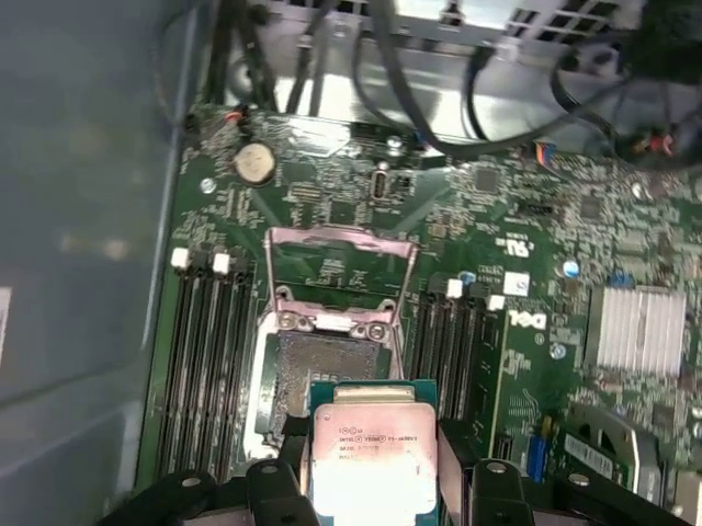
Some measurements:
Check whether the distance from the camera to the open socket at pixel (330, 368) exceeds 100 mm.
yes
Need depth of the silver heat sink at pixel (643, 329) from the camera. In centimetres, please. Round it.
about 22 cm
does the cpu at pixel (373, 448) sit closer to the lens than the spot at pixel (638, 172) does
yes
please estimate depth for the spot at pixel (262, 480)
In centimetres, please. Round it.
about 10 cm
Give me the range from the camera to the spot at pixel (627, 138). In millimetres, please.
about 234 mm
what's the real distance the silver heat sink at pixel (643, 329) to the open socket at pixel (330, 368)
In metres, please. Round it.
about 0.16 m
